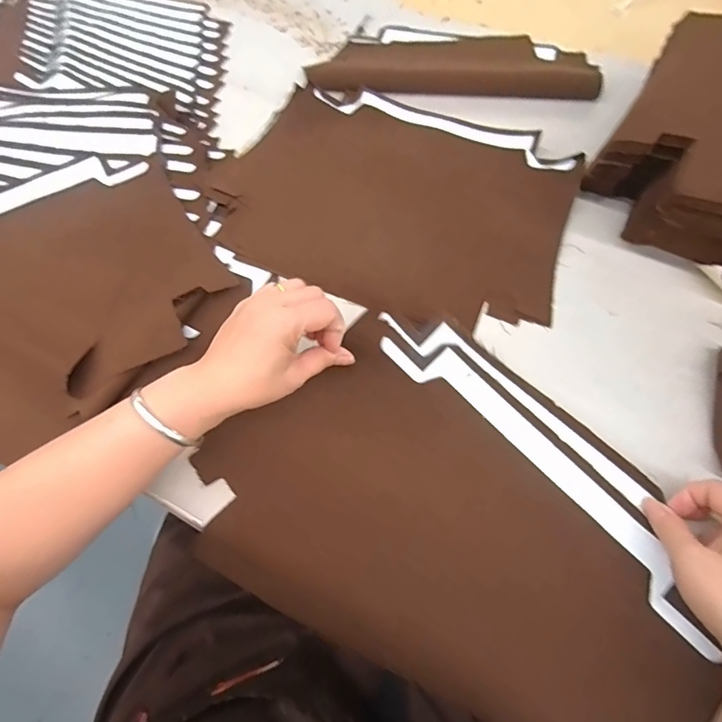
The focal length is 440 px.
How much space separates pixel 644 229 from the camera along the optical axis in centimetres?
42.2

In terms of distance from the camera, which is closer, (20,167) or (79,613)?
(20,167)

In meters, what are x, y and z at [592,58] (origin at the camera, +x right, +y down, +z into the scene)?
(0.307, -0.402, 0.590)

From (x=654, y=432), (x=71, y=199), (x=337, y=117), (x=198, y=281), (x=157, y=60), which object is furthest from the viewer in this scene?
(x=157, y=60)

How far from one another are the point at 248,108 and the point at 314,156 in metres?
0.128

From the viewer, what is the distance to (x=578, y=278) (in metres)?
0.442

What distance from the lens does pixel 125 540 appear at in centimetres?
110.8

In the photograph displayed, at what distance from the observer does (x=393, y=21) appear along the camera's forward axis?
2.088ft

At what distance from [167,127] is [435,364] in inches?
16.38

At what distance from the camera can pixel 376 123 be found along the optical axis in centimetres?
54.7

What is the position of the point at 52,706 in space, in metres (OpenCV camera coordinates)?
(-0.648, 0.726, 0.933)

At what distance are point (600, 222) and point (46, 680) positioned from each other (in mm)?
1336

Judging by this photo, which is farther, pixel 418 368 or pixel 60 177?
pixel 60 177

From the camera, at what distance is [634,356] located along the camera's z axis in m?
0.406

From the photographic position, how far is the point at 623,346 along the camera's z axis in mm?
411

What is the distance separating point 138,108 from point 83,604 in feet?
3.532

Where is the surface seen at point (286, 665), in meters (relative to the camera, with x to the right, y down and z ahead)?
(-0.069, 0.283, 0.414)

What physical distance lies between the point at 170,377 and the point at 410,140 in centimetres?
40.2

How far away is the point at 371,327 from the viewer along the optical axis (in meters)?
0.389

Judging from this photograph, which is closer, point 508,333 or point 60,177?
point 508,333

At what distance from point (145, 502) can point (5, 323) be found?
0.794 m

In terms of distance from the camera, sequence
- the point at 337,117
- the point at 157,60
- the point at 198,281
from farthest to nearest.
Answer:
the point at 157,60
the point at 337,117
the point at 198,281

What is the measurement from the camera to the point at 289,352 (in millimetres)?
316
